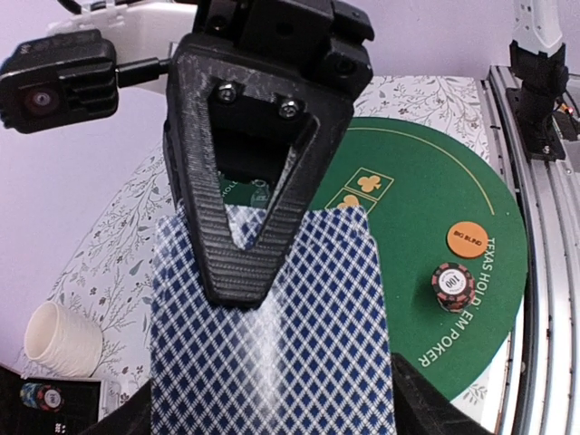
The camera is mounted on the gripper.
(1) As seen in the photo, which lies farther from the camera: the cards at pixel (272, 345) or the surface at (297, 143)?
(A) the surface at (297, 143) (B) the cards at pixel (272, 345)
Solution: A
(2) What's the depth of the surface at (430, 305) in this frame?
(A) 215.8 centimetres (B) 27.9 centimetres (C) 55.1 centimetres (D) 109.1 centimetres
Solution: B
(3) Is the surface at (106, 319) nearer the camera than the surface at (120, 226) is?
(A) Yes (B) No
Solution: A
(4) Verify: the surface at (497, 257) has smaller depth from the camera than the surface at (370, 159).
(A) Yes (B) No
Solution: A
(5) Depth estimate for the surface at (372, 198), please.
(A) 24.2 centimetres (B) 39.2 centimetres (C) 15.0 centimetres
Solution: B
